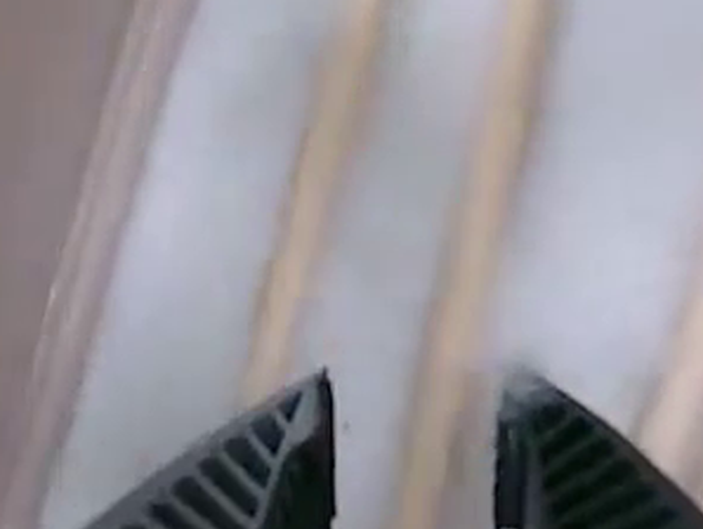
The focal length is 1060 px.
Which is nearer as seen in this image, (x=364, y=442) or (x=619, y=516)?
(x=619, y=516)

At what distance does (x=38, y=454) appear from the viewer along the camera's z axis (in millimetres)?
168

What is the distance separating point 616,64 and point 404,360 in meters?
0.050

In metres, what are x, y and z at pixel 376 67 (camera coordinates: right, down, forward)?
(0.003, -0.027, 0.143)

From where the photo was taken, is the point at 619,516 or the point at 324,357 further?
the point at 324,357

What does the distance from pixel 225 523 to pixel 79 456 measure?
0.223 ft

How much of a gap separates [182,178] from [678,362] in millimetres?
74

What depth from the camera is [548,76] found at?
137 mm

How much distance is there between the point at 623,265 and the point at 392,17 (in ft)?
0.148

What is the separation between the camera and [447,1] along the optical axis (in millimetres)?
139

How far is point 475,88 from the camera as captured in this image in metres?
0.140

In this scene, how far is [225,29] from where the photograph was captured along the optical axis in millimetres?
148

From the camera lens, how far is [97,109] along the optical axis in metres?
0.152

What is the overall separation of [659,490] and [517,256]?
4.1cm

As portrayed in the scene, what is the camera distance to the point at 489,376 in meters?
0.148

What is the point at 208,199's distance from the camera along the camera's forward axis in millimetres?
154

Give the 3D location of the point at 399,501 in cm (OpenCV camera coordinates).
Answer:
(0.7, 3.4, 15.5)

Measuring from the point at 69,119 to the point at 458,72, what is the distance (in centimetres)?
5.4

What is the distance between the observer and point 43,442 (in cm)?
16.8

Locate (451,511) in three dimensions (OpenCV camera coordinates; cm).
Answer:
(1.4, 3.5, 15.3)
